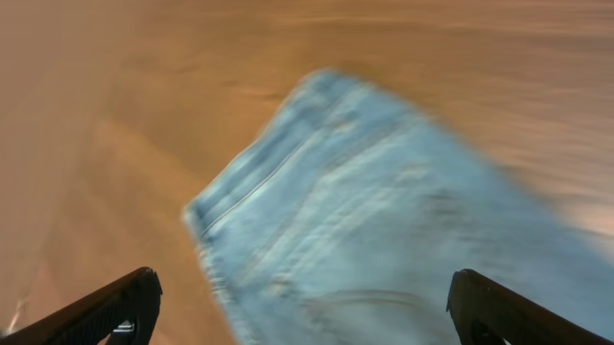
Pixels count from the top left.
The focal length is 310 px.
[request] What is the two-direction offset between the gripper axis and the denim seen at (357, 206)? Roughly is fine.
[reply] 0.04 m right, 0.05 m down
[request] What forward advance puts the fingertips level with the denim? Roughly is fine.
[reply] approximately 0.13 m
